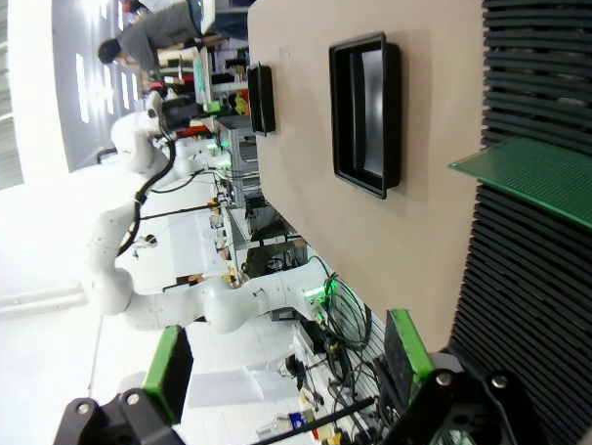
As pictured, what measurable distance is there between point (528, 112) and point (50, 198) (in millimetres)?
4414

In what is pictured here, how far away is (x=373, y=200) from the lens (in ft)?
1.565

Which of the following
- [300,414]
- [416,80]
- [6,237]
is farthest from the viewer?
[6,237]

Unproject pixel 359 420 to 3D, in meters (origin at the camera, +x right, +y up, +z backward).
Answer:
(0.192, -0.598, -0.947)

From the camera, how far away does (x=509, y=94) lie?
0.701 ft

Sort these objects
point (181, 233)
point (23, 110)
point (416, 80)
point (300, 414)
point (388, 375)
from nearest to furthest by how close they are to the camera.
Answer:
point (416, 80), point (388, 375), point (300, 414), point (181, 233), point (23, 110)

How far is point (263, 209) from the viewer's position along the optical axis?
323.8cm

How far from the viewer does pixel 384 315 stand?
497 millimetres

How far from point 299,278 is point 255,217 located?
2.230 meters

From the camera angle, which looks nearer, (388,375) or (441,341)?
(441,341)

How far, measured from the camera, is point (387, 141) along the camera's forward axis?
37.6 centimetres

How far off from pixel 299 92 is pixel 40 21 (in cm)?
403.9

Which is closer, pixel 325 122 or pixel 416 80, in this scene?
pixel 416 80

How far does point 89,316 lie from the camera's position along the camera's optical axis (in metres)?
3.613

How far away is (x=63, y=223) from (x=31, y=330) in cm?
136.8

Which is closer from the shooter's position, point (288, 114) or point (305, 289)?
point (288, 114)

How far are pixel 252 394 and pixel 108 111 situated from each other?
6098 millimetres

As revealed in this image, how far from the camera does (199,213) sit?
2.944 m

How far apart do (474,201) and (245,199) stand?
2556mm

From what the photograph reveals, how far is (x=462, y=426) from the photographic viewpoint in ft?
0.283

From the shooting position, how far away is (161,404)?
9.4cm

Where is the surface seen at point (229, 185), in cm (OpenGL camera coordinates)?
(-53.0, 29.5, -276.1)

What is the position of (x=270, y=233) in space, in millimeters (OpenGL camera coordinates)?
(-238, -98, -3246)
